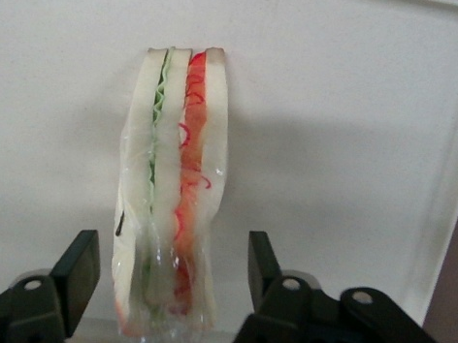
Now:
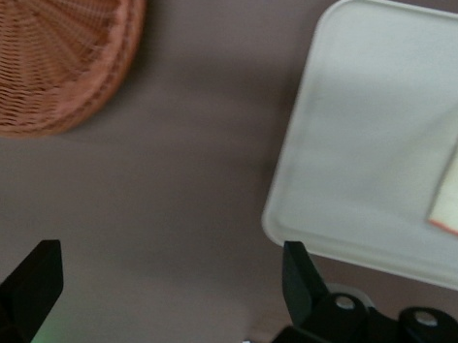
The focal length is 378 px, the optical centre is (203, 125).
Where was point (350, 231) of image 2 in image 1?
hidden
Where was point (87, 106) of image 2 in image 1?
out of view
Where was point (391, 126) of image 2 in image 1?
[32, 116]
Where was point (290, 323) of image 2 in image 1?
on the gripper
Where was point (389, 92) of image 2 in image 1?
[14, 60]
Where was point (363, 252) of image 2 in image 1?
hidden
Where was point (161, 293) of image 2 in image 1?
out of view
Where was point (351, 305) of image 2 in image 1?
on the gripper
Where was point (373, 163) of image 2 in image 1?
[21, 178]
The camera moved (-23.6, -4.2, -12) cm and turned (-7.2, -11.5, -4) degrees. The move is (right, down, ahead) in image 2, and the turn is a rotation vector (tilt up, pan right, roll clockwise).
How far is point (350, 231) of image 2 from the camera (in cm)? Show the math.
In image 1: hidden, so can't triangulate
Depth ~ 40.4 cm
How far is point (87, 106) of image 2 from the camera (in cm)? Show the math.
In image 1: out of view, so can't triangulate
Depth ~ 34.4 cm
